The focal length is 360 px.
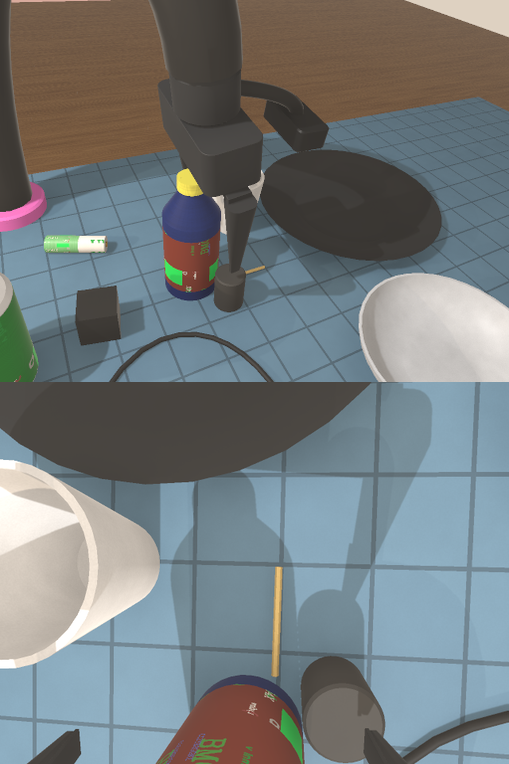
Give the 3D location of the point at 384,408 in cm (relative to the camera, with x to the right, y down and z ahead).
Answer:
(6.7, -8.4, 18.4)

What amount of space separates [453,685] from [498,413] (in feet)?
0.455

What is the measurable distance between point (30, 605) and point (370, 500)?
0.171m

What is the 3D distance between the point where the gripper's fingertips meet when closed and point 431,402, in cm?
18.6

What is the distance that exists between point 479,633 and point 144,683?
7.12 inches

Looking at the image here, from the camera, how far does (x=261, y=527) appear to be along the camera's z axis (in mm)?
193

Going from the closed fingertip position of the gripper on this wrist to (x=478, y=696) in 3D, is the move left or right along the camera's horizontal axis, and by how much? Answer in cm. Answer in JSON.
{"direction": "right", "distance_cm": 12.6}

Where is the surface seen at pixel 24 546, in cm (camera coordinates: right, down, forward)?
(-10.7, -1.2, 16.7)

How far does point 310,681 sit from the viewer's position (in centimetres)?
16.7

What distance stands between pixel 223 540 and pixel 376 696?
0.381 ft

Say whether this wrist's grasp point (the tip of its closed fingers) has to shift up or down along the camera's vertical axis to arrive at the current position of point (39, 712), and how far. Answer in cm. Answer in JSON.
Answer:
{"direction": "down", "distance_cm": 1.9}

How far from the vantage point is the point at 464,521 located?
0.597ft

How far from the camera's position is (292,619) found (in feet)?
0.634

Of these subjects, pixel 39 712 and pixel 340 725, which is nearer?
pixel 340 725

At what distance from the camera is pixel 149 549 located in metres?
0.182

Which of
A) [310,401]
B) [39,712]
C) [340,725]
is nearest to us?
[340,725]

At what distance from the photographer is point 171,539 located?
0.654 feet

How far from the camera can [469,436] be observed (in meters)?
0.180

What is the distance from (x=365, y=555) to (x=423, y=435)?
0.219 ft

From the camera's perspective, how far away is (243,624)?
196 millimetres

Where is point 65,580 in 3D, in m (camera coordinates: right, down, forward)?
(-0.100, 0.004, 0.190)

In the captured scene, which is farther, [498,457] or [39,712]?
[39,712]

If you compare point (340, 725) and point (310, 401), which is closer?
point (340, 725)

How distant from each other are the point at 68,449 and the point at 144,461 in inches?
1.56

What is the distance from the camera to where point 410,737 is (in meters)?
0.189

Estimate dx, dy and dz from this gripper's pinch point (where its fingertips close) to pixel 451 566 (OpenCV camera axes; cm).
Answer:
(11.2, -6.6, 5.0)

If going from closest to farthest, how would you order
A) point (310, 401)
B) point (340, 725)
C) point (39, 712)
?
point (340, 725) < point (310, 401) < point (39, 712)
